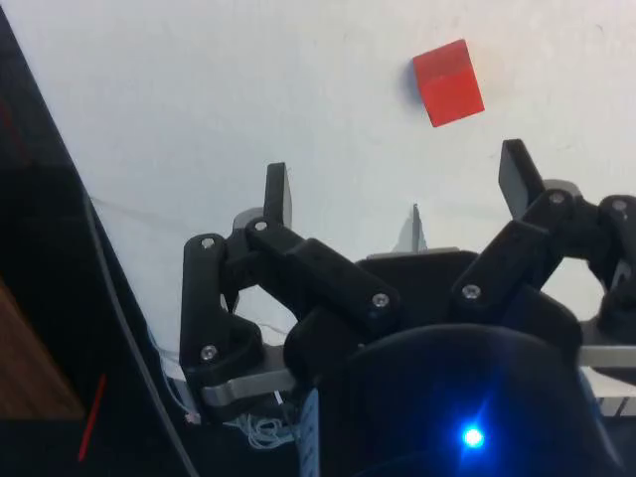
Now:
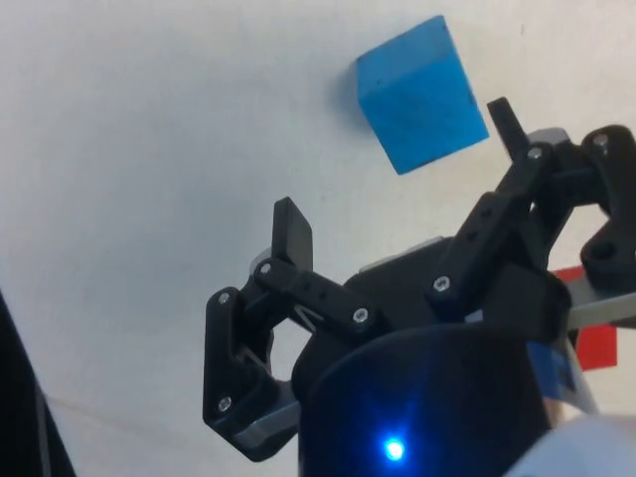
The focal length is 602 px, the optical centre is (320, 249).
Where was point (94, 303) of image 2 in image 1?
[114, 116]
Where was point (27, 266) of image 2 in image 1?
[63, 89]
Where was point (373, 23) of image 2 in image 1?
out of view
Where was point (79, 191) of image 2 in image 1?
[90, 21]
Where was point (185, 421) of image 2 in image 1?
[196, 217]
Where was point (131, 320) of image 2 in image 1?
[142, 129]
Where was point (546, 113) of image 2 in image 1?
out of view
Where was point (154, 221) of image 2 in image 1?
[144, 40]
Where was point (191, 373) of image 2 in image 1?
[193, 172]
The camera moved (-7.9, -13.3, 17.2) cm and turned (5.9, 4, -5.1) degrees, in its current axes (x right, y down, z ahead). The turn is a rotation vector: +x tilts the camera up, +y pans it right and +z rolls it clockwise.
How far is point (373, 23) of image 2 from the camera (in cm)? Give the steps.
Match in image 1: out of view, so can't triangulate
Depth ≈ 31.8 cm
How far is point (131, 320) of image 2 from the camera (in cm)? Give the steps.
Match in image 1: (142, 129)
Lens distortion: small
Without the rotation = (142, 129) rotated by (-5.9, -4, 5.1) degrees = (107, 173)
Disparity in y = 173 - 320 = -147 px
Pixels from centre = 173 - 249 = -76 px
Depth = (focal length × move down - pixels from centre × move ahead) / disparity = (602 × (-13.3) - (-76) × 17.2) / (-147) = (-8006.6 - (-1307.2)) / (-147) = -6699.4 / (-147) = 45.6 cm
